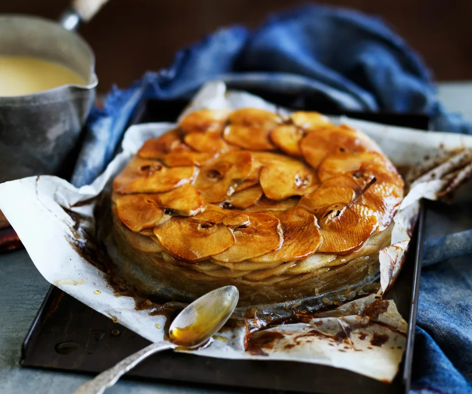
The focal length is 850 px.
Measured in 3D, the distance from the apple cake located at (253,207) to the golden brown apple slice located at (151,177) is 8 centimeters.
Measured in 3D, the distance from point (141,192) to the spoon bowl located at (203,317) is 11 centimeters.
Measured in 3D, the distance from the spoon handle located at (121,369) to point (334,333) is 13 centimeters.
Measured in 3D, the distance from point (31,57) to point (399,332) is 40 centimeters.
